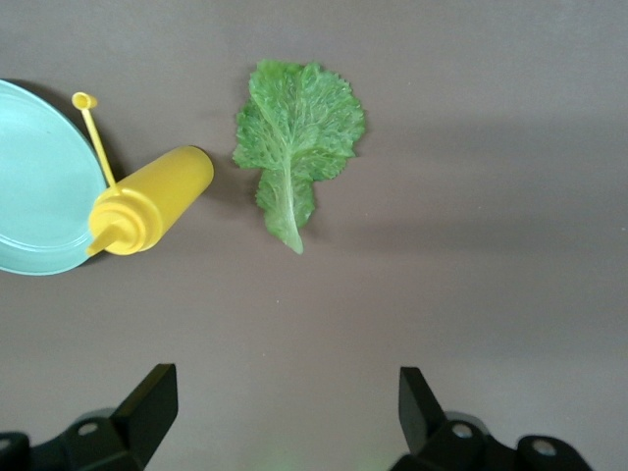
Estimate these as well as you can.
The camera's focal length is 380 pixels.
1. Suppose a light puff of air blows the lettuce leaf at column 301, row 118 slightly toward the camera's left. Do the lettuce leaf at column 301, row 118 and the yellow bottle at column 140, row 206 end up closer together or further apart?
Closer together
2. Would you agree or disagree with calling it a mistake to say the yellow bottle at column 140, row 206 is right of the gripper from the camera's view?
Agree
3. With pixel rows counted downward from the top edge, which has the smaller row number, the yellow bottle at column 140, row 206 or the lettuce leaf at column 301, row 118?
The lettuce leaf
